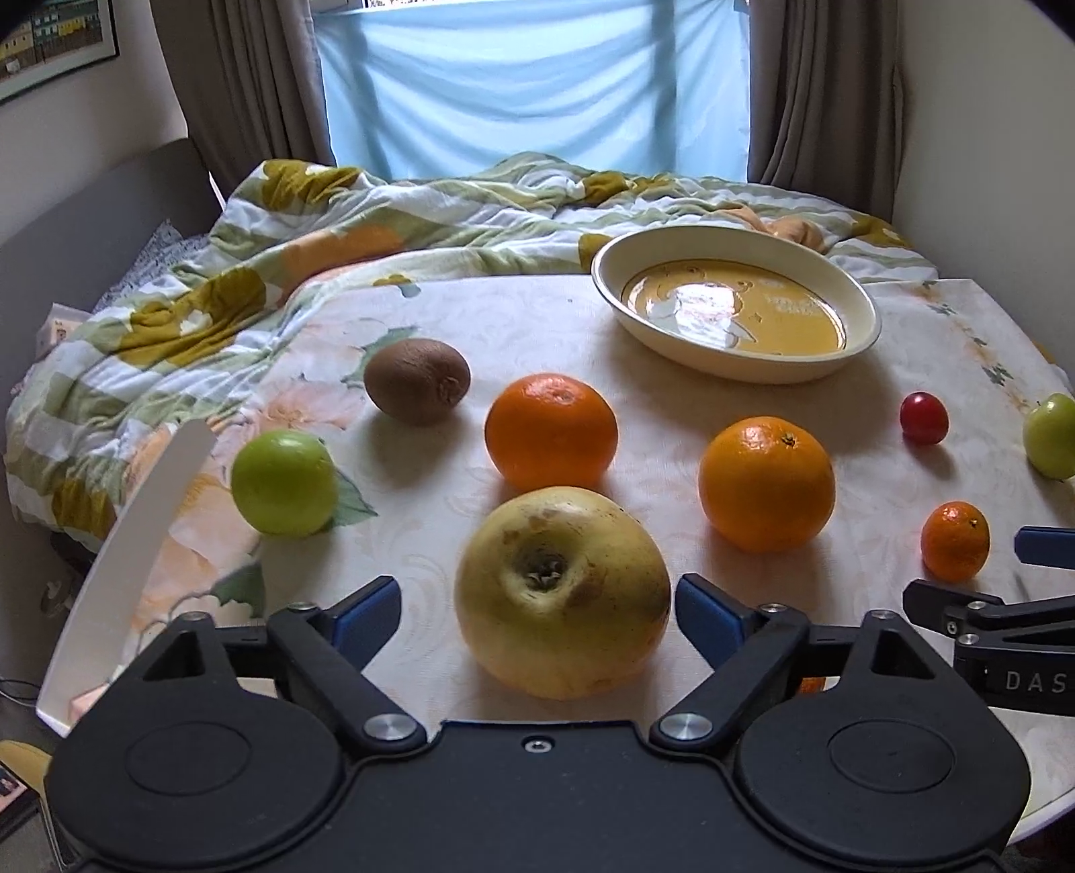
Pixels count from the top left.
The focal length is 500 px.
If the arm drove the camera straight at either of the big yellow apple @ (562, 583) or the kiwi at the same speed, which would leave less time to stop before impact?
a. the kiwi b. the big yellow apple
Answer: b
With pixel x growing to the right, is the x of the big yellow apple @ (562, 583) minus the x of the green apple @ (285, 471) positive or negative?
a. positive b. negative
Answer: a
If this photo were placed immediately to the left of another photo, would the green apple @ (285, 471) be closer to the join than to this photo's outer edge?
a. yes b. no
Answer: b
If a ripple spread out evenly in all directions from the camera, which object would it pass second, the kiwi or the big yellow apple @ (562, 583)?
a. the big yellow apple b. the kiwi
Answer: b
